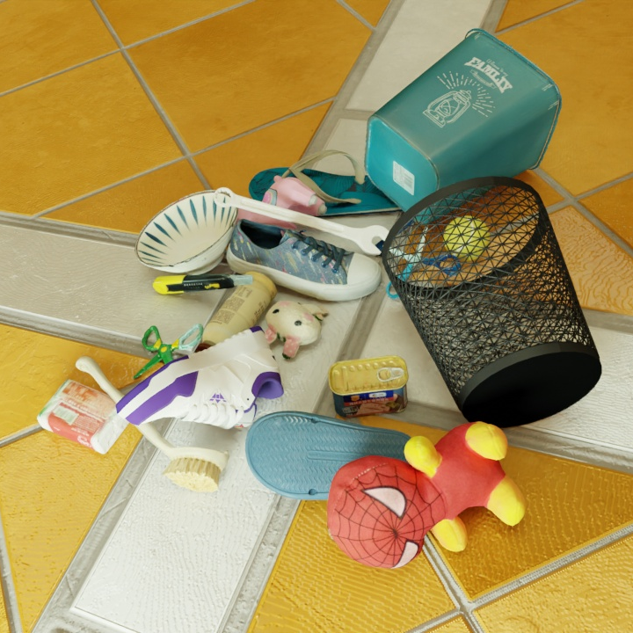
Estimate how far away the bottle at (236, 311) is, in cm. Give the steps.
Edge pixels: (256, 271), (200, 350)
Physical span across the view: about 13.9 cm
Apparent span = sqrt((256 - 200)^2 + (350 - 271)^2) = 97 px
Focal length: about 810 px
Depth = focal length * physical span / apparent span = 810 * 13.9 / 97 = 116.1 cm
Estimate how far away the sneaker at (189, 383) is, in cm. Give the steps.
Edge pixels: (119, 415), (273, 351)
Physical span across the view: about 21.2 cm
Apparent span = sqrt((273 - 119)^2 + (415 - 351)^2) = 167 px
Depth = focal length * physical span / apparent span = 810 * 21.2 / 167 = 102.8 cm
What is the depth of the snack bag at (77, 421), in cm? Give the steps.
Edge pixels: (49, 399), (122, 432)
Physical span across the view: about 11.0 cm
Apparent span = sqrt((122 - 49)^2 + (432 - 399)^2) = 80 px
Depth = focal length * physical span / apparent span = 810 * 11.0 / 80 = 111.4 cm
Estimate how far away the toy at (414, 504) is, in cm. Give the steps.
Edge pixels: (329, 533), (513, 482)
Physical span across the view: about 21.1 cm
Apparent span = sqrt((513 - 329)^2 + (533 - 482)^2) = 191 px
Depth = focal length * physical span / apparent span = 810 * 21.1 / 191 = 89.5 cm
